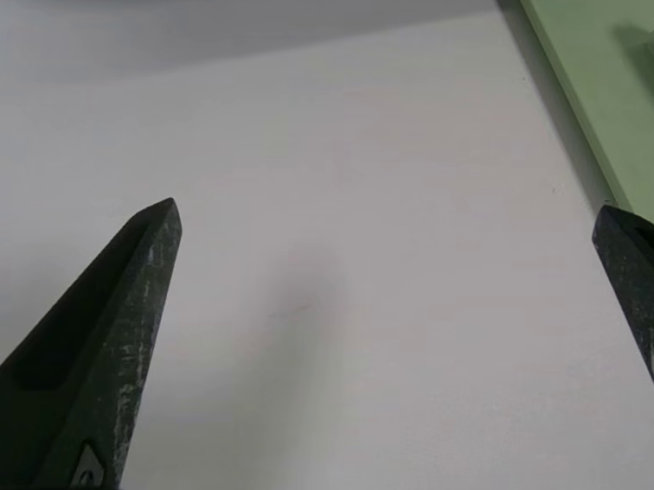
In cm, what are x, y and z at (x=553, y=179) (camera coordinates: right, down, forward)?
(10.4, -3.0, 25.3)

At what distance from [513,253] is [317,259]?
84mm

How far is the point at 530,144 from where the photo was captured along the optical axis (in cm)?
25.9

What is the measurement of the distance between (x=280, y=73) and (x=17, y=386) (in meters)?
0.224

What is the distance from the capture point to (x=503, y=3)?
0.955 ft

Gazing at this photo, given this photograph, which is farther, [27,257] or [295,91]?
[295,91]

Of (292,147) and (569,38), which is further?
(569,38)

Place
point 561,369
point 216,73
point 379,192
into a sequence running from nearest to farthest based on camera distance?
point 561,369, point 379,192, point 216,73

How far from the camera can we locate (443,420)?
8.38 inches

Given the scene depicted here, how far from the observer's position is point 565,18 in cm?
28.4

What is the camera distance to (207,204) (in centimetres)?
24.4

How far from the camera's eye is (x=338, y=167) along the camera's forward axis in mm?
253

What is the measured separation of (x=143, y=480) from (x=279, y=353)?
6.6 centimetres

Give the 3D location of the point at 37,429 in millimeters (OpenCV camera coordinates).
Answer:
(-34, 22, 67)

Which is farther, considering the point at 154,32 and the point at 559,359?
the point at 154,32

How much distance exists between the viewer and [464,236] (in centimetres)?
24.1

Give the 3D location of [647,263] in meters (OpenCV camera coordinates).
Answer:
(0.057, 0.003, 0.098)

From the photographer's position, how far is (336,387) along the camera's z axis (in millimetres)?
217

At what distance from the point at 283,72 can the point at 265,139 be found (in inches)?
1.54

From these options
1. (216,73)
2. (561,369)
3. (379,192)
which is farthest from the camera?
(216,73)

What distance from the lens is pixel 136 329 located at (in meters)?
0.095

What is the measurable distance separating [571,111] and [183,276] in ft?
0.651

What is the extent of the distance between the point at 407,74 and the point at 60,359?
9.12 inches
